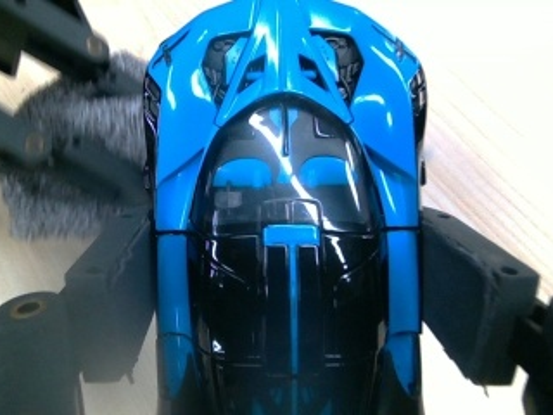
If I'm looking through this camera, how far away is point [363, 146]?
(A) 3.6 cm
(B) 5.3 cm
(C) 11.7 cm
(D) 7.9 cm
D
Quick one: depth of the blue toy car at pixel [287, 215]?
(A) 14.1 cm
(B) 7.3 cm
B
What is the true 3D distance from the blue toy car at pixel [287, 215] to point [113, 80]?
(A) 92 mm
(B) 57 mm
A
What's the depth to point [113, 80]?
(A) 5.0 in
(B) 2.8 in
A
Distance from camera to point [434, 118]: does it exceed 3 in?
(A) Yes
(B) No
A
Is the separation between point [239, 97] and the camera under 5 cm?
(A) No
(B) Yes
A
